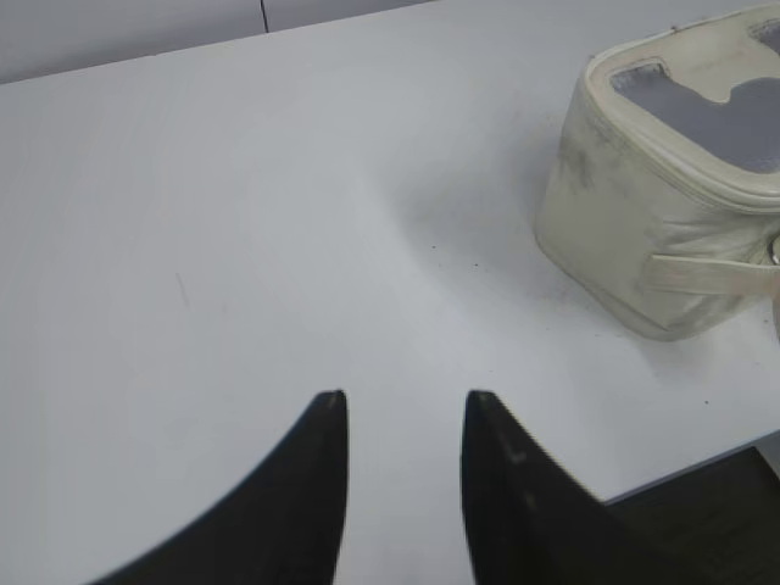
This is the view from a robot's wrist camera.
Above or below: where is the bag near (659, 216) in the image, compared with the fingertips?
Above
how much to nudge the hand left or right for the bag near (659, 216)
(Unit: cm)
Right 14.6 centimetres
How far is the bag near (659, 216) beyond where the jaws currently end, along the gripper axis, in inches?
8.9 inches
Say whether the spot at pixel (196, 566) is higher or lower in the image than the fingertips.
Lower
